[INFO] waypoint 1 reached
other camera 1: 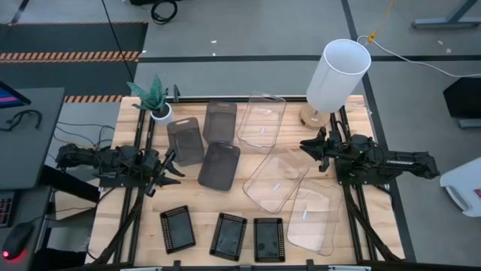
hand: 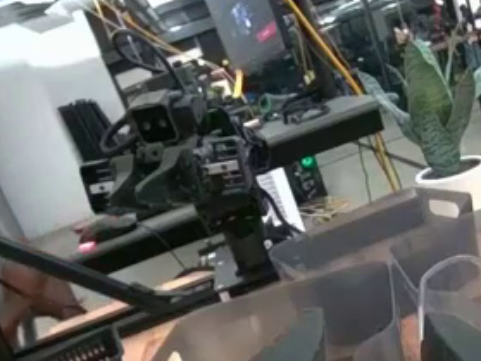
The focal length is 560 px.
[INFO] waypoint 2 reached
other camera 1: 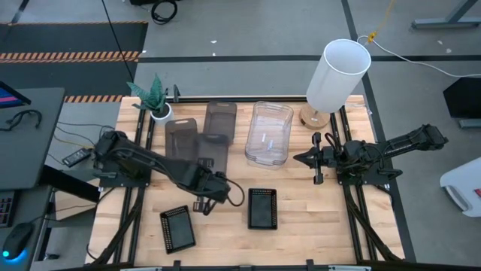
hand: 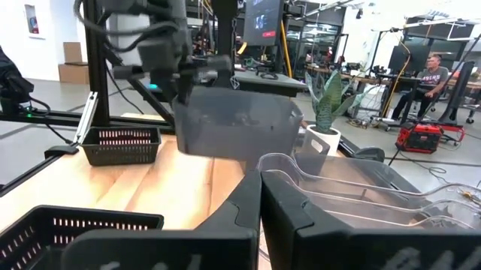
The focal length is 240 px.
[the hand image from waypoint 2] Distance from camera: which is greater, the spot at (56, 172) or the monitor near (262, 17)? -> The monitor near (262, 17).
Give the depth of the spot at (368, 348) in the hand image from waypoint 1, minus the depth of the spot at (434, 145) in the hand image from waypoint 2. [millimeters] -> -2589 millimeters.
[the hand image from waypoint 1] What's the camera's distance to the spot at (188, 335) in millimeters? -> 503 millimeters.
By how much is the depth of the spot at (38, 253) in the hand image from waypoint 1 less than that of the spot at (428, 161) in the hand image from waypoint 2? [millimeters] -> 2014 millimeters.
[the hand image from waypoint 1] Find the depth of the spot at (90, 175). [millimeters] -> 628 millimeters.
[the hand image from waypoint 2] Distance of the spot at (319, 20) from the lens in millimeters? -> 4467 millimeters.
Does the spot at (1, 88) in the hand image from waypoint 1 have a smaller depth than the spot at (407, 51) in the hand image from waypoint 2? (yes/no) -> No.
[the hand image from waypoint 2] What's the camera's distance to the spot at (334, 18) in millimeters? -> 4421 millimeters.
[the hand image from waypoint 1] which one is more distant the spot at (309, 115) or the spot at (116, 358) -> The spot at (309, 115).
